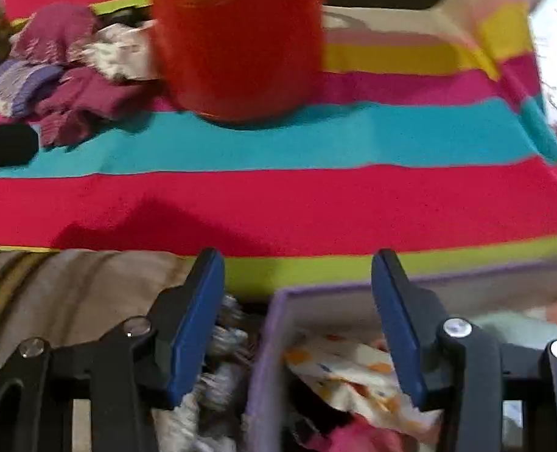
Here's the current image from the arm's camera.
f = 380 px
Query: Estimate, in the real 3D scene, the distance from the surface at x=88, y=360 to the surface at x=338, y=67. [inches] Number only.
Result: 12.1
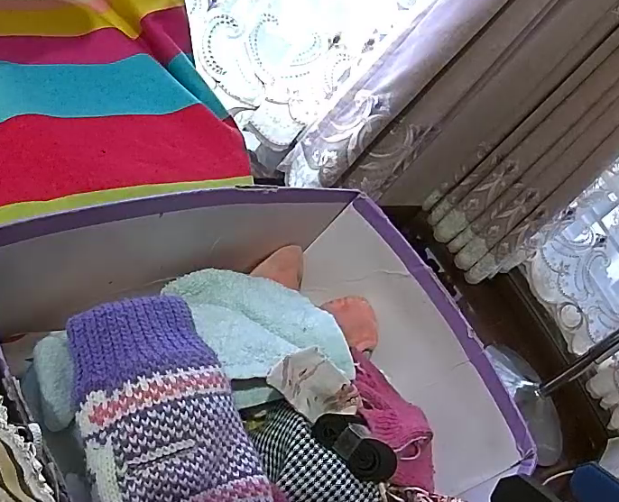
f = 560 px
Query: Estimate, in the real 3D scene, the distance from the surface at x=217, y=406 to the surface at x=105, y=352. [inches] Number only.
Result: 2.1
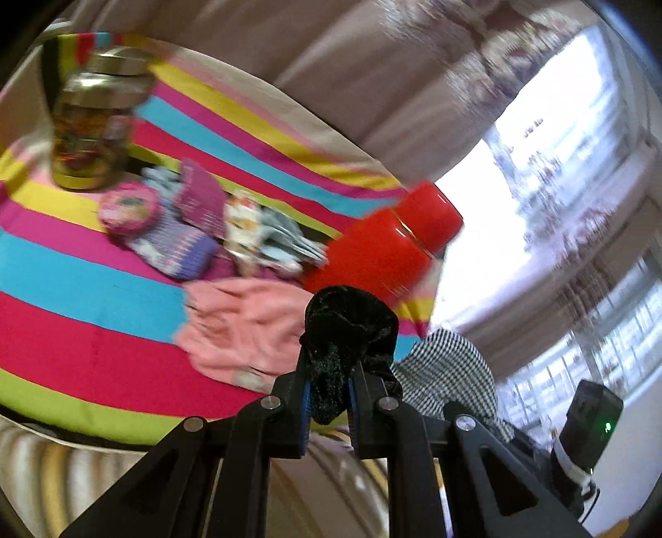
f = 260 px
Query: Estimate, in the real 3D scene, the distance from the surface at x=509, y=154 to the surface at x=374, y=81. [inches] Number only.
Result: 22.6
